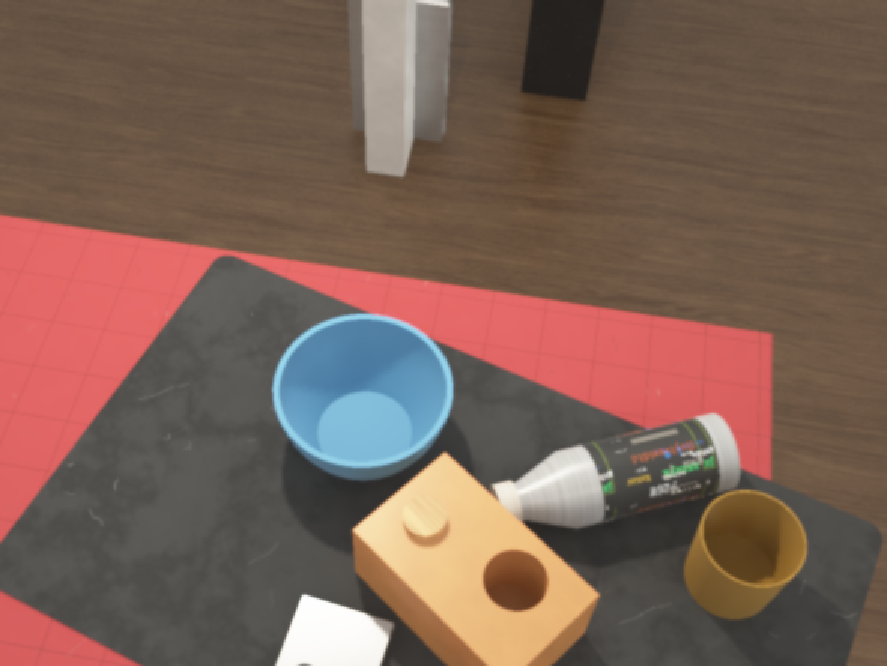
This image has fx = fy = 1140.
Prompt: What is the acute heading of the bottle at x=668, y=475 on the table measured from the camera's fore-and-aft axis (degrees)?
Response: ~70°

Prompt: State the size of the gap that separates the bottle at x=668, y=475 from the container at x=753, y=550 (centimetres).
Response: ~2 cm

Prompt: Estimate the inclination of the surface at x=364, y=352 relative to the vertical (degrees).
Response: ~22°

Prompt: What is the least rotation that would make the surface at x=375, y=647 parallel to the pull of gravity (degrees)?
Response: ~89°

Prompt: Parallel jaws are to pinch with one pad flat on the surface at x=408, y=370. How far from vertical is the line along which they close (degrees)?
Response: ~67°

